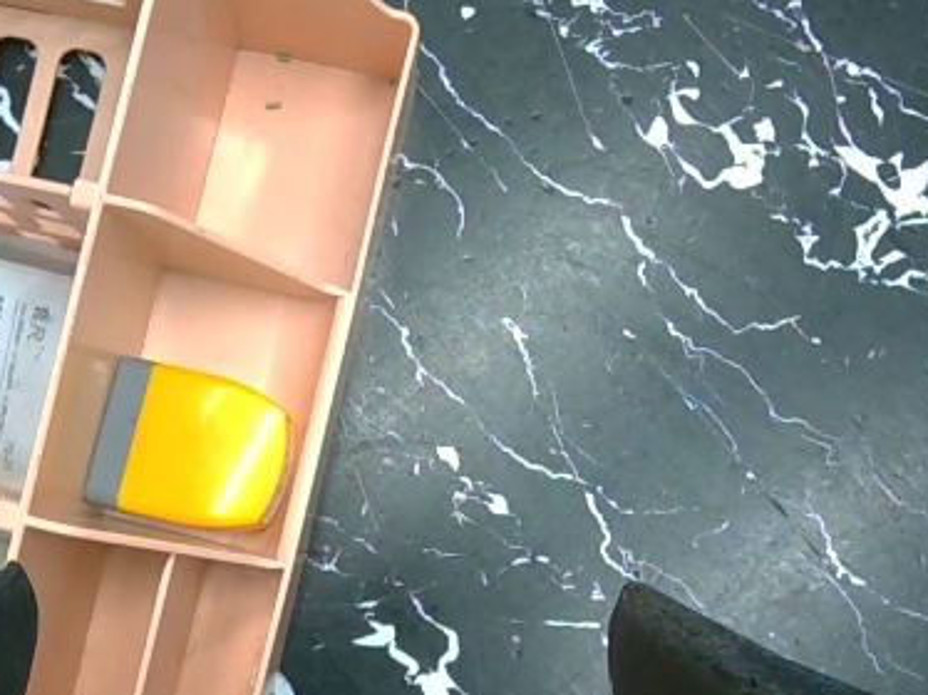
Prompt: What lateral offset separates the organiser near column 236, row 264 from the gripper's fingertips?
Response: 2.4 cm to the left, approximately.

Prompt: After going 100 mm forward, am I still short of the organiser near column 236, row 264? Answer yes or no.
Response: yes

